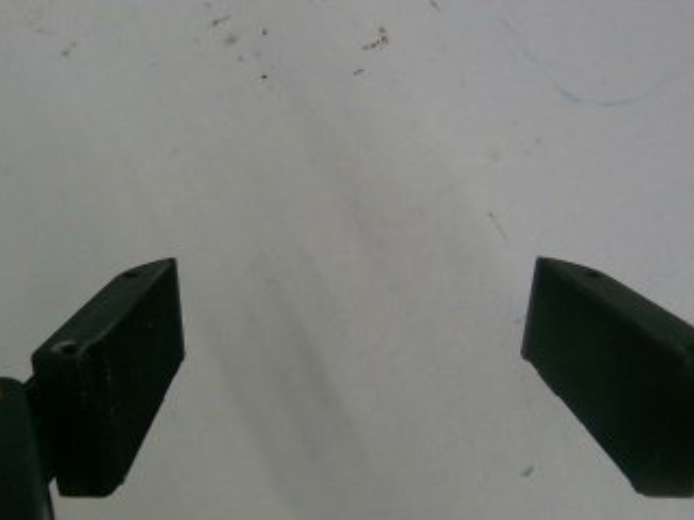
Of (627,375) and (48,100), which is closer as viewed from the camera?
(627,375)

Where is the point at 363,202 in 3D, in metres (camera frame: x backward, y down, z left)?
(-0.197, -0.024, -0.006)

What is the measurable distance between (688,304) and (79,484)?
0.776 feet

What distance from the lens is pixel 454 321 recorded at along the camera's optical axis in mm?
194

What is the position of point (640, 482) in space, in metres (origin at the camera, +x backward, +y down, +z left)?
(-0.076, 0.034, -0.045)

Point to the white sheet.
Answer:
(339, 131)

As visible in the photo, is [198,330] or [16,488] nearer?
[16,488]

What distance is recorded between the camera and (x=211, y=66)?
197 mm

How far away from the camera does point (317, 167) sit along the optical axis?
0.645 feet

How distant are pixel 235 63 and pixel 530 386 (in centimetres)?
18.1

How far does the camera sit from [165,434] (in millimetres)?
168

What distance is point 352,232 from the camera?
194mm

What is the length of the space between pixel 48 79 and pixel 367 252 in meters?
0.150

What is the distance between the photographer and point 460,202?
20.4cm

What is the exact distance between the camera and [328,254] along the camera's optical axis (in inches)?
7.49

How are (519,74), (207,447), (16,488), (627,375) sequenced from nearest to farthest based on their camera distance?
(16,488)
(627,375)
(207,447)
(519,74)

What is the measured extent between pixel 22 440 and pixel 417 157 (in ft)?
0.588

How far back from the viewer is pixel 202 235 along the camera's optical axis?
18.3cm
